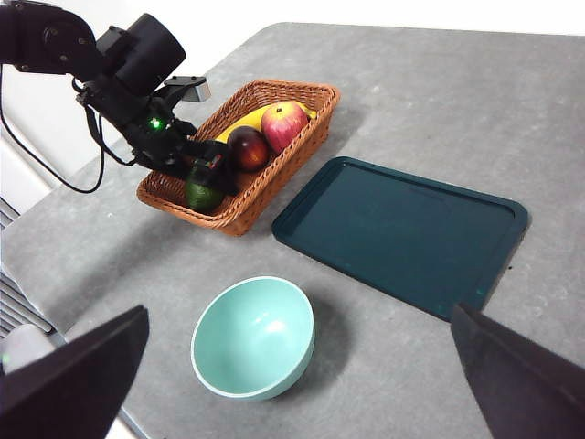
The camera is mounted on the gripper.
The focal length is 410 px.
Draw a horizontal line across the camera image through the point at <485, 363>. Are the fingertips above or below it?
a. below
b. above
b. above
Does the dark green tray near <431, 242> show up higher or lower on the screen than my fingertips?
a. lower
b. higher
b. higher
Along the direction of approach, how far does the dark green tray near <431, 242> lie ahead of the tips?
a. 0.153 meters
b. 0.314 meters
b. 0.314 meters
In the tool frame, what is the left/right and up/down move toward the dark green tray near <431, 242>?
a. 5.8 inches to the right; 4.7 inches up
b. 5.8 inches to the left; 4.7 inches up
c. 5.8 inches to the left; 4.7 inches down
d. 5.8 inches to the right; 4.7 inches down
d. 5.8 inches to the right; 4.7 inches down
